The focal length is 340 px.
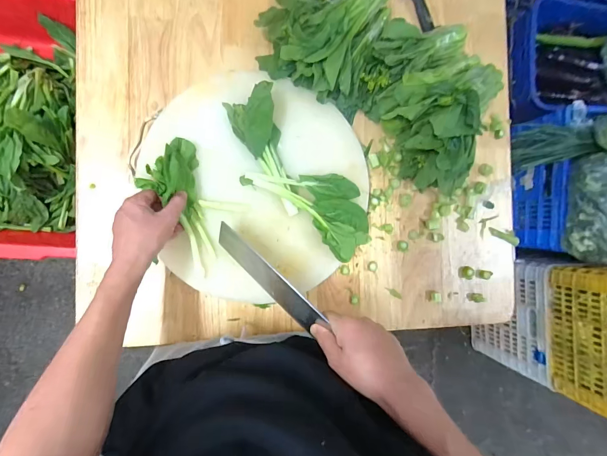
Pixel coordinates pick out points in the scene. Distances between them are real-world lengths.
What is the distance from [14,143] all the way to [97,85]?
24.8 centimetres

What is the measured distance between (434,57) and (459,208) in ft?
0.899

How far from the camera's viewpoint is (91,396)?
31.6 cm

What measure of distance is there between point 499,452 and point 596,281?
924mm

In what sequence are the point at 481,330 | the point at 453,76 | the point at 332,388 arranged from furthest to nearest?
1. the point at 481,330
2. the point at 453,76
3. the point at 332,388

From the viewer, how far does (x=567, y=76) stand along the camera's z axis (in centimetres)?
141.5

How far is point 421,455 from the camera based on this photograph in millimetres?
312

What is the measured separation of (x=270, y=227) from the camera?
541 mm

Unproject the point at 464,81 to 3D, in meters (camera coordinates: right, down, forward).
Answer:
(0.264, -0.243, 0.566)

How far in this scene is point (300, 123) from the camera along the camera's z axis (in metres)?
0.559

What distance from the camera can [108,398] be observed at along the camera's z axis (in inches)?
13.13

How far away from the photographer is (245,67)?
57.5 centimetres

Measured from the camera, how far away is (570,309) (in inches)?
42.78

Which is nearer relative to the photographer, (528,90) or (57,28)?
(57,28)

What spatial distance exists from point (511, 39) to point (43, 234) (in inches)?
67.96

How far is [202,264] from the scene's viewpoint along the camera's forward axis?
51.4 centimetres

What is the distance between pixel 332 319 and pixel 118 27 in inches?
22.62

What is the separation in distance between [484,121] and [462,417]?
4.213 ft

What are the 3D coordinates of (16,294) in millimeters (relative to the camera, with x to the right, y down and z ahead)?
(-1030, 238, 1147)

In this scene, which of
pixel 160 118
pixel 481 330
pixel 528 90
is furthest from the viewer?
pixel 481 330

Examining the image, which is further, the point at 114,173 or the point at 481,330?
the point at 481,330

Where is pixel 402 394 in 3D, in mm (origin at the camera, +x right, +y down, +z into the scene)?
(98, 166, 353)

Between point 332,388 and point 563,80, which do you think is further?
point 563,80
